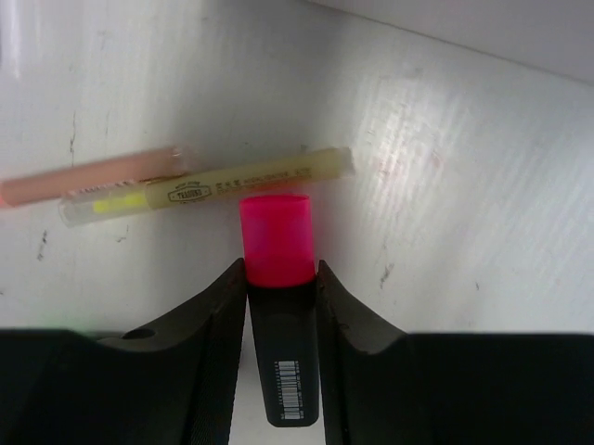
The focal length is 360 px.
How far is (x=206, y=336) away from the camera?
82 mm

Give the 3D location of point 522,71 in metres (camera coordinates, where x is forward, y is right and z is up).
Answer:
(0.123, 0.077, 0.053)

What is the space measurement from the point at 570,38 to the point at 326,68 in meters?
0.079

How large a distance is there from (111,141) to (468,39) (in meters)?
0.137

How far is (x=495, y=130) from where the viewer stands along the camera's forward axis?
0.130 meters

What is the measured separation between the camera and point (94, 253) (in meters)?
0.163

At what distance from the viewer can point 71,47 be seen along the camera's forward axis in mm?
135

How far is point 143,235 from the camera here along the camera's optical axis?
0.158m

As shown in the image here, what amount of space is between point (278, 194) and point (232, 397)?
7.3 centimetres

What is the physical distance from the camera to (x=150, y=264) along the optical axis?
162 mm

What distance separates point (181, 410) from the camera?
0.065 meters

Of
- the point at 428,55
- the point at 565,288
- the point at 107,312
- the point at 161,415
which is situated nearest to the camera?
the point at 161,415

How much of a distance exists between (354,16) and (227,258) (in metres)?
0.104

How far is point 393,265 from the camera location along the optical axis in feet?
0.495

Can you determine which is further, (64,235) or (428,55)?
(64,235)

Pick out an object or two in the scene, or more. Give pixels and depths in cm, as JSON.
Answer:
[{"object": "thin orange pen", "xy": [94, 176], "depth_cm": 14.3}, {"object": "red-capped black marker", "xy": [278, 278], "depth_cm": 13.1}, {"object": "yellowish pen", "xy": [209, 185], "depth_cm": 13.8}]

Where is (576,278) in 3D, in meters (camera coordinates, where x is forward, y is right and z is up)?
(0.145, 0.113, -0.020)
